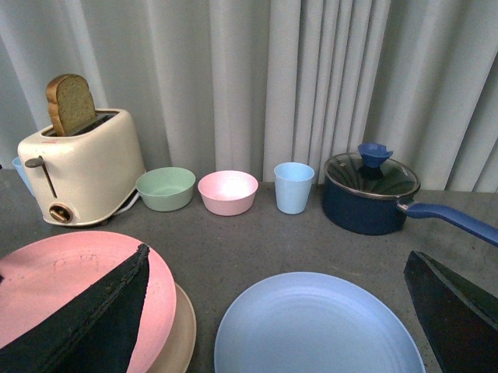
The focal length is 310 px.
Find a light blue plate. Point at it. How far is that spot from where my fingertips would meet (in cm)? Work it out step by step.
Where the fingertips would meet: at (273, 259), depth ≈ 10.0 cm
Light blue plate: at (298, 322), depth ≈ 38.7 cm
Forward = object depth - fingertip depth = 38.7 - 10.0 = 28.7 cm
Right of the fingertips ≈ 5.4 cm
Down from the fingertips ≈ 14.3 cm
Total distance = √(forward² + right² + down²) = √(28.7² + 5.4² + 14.3²) = 32.5 cm
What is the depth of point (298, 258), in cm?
49.8
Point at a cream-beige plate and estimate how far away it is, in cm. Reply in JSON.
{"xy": [173, 359], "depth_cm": 33.3}
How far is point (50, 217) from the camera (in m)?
0.534
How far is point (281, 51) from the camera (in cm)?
55.8
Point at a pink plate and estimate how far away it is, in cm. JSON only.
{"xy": [47, 272], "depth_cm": 40.1}
